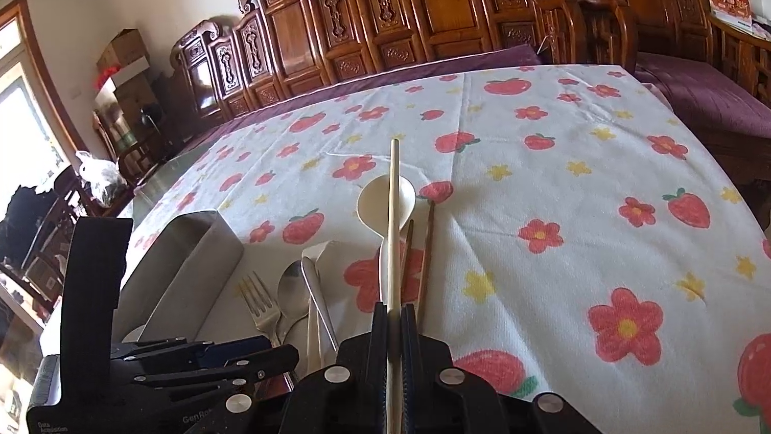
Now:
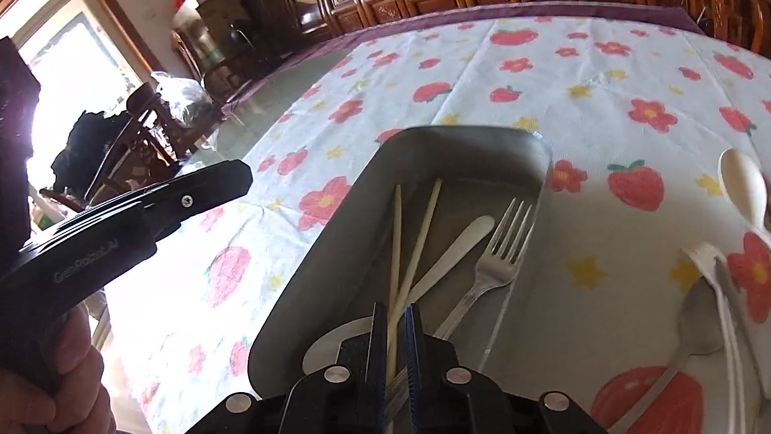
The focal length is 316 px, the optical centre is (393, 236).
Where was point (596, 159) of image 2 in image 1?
[285, 215]
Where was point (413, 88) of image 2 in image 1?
[224, 179]
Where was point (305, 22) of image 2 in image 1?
[203, 106]
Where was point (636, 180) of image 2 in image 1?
[303, 224]
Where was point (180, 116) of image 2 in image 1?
[99, 196]
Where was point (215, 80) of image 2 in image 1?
[128, 162]
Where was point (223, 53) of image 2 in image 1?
[135, 137]
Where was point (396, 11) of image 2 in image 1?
[274, 94]
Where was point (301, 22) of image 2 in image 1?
[199, 107]
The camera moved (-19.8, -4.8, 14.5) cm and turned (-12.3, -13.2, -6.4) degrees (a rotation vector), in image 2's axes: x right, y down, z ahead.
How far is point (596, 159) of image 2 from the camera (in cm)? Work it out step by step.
Same point in image 1: (285, 215)
Lens distortion: too large to triangulate
Estimated depth ≈ 21.0 cm
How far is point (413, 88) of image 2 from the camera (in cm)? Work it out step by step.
Same point in image 1: (224, 179)
Lens distortion: too large to triangulate
Estimated depth ≈ 38.8 cm
